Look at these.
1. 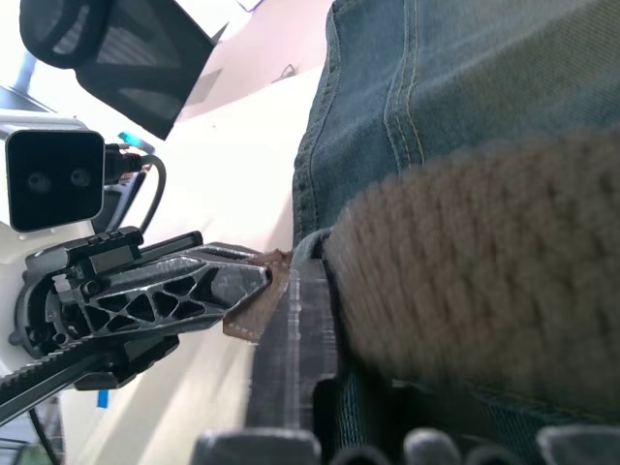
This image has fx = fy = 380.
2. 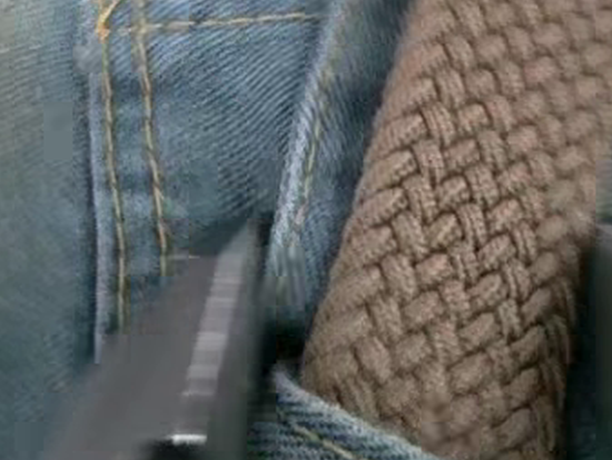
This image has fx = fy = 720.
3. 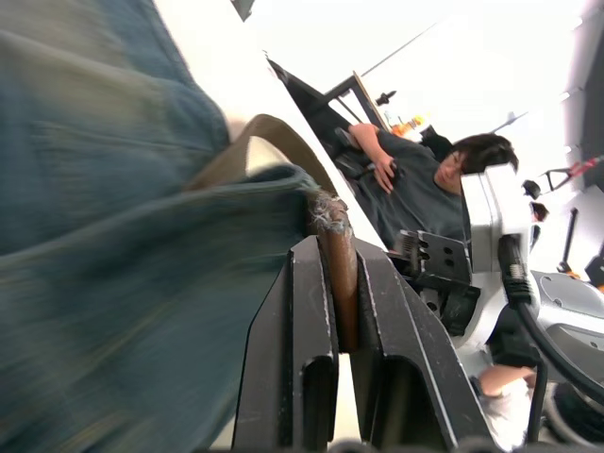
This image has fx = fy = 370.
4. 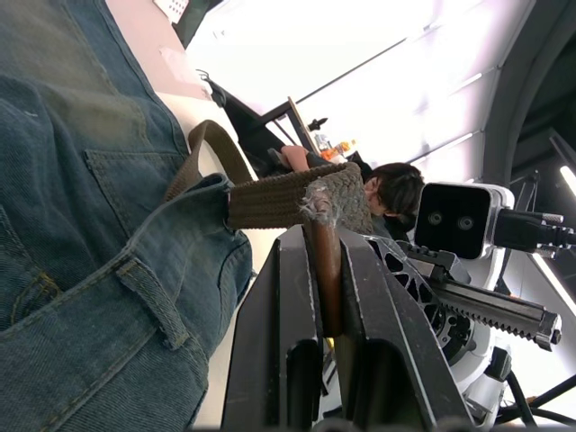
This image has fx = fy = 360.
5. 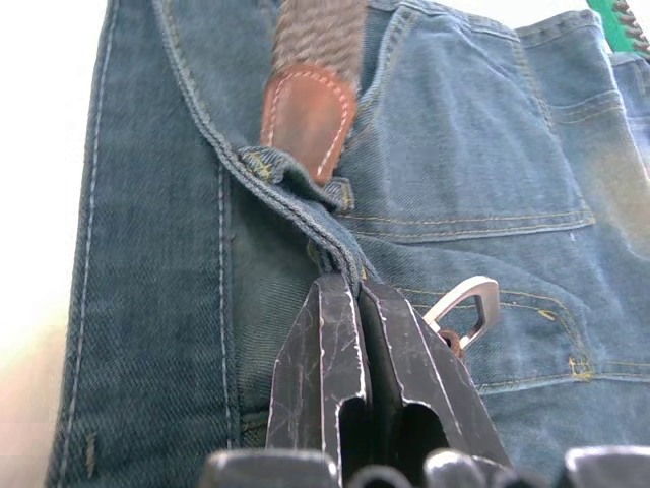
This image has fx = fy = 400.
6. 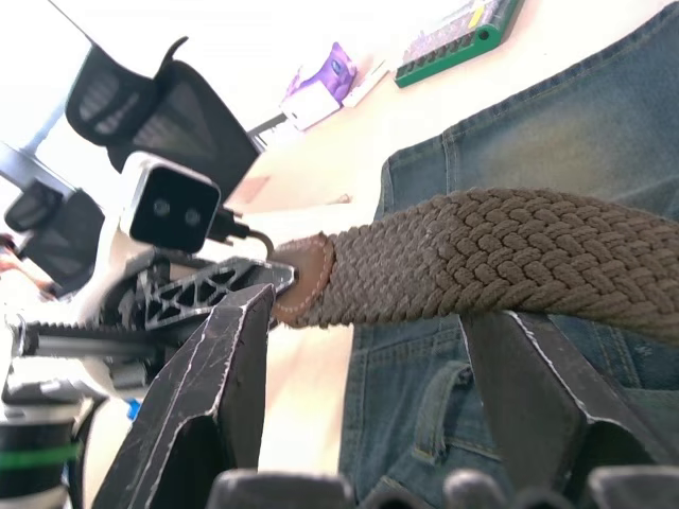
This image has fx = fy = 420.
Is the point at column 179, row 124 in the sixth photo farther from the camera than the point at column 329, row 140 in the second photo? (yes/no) yes
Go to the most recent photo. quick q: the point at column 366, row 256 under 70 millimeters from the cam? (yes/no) no
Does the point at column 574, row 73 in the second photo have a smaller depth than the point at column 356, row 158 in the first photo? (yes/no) yes
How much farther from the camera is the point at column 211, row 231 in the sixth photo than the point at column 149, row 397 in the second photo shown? 170 millimeters
